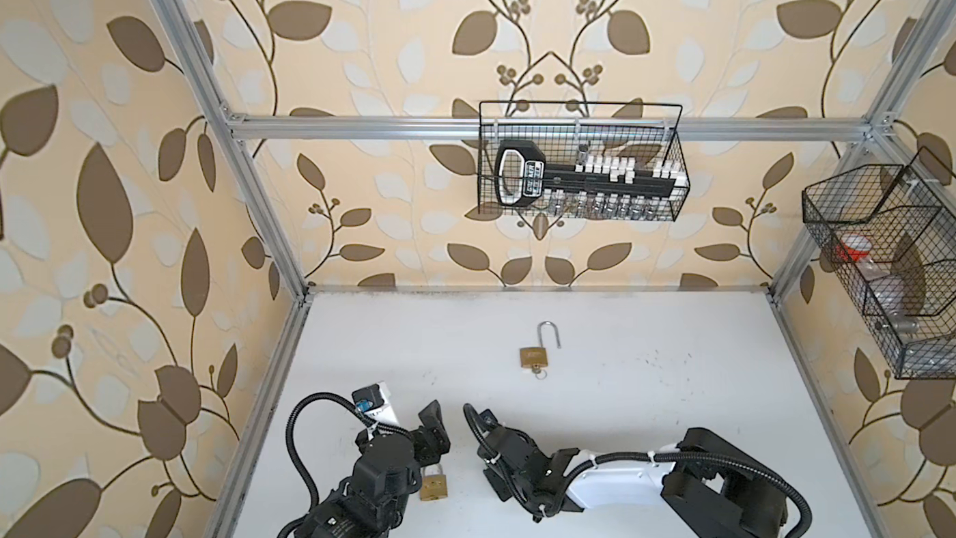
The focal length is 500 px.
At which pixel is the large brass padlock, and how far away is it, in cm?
(530, 355), 108.4 cm
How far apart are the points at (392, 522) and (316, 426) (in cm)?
17.4
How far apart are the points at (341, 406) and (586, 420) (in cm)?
50.7
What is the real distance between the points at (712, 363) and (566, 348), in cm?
31.6
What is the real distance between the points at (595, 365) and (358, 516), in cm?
62.7
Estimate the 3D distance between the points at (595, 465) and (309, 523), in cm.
34.1
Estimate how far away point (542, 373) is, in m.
1.068
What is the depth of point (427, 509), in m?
0.894
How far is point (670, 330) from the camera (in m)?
1.135
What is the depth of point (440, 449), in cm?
72.6
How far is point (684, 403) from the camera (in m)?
1.030
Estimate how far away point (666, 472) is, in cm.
53.1
